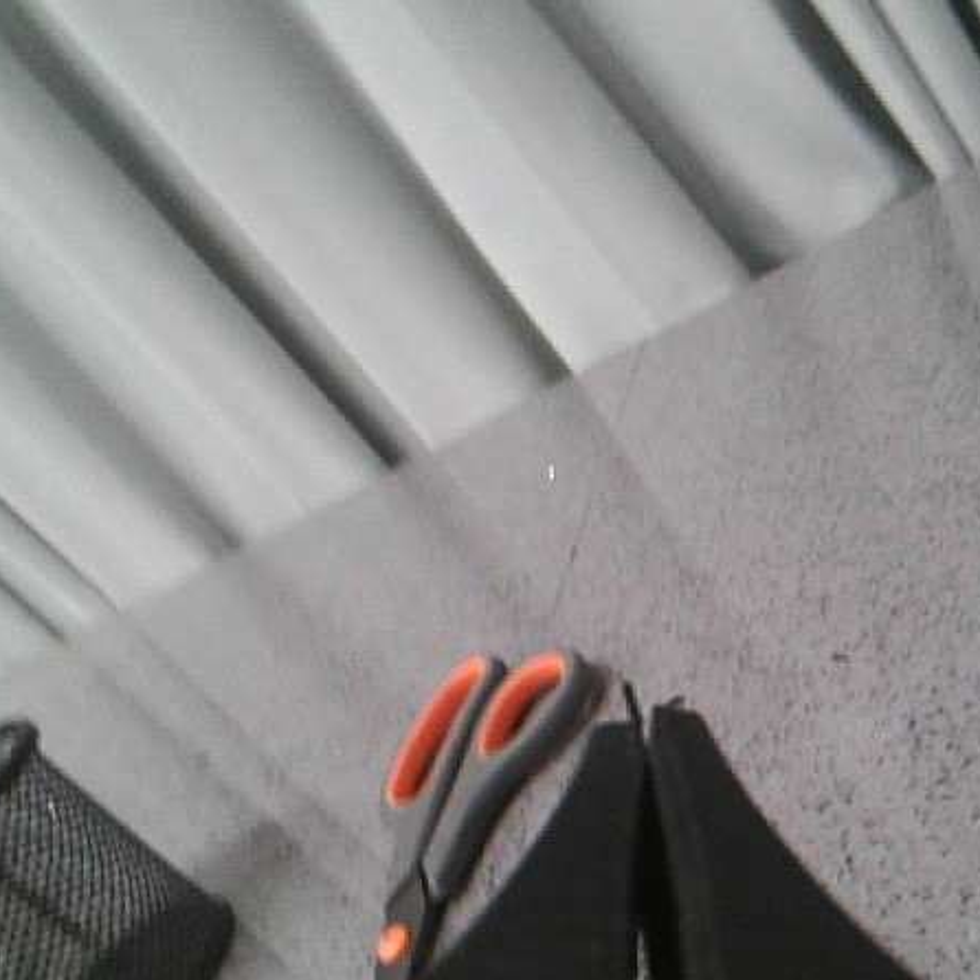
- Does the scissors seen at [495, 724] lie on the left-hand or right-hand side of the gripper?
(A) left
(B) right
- A
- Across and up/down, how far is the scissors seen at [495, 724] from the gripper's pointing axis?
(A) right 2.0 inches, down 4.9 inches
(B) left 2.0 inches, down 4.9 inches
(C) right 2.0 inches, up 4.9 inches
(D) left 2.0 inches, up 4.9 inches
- B
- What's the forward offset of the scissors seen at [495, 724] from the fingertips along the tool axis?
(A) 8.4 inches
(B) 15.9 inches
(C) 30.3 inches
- A
